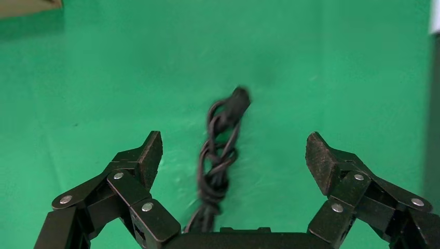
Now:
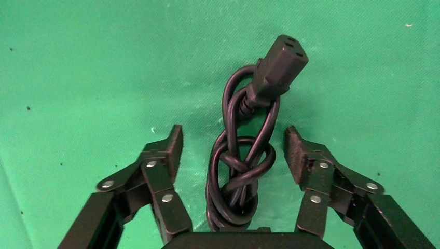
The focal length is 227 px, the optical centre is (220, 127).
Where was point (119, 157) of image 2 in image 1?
hidden
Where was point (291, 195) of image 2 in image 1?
[255, 205]
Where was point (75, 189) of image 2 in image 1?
hidden
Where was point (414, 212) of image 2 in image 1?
hidden
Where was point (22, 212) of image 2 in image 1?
hidden
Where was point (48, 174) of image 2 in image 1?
hidden
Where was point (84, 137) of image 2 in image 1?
hidden
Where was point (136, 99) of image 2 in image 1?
hidden
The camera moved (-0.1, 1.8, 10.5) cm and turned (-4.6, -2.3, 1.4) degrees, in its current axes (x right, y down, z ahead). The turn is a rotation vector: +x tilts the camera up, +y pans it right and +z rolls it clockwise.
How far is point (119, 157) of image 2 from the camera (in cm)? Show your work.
Same point in image 1: hidden, so can't triangulate
Estimated depth ≈ 19.4 cm
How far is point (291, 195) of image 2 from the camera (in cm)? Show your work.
Same point in image 1: (255, 205)
Lens distortion: small
Corrected for the turn = (255, 205) rotated by (4.6, 2.3, -1.4) degrees = (265, 185)
Shift in x = 265 - 291 = -26 px
Pixels from centre = 265 - 220 = 45 px
Depth = (focal length * move right - pixels from centre * move ahead) / shift = (227 * (-0.1) - 45 * 10.5) / (-26) = (-22.7 - 472.5) / (-26) = -495.2 / (-26) = 19.0 cm
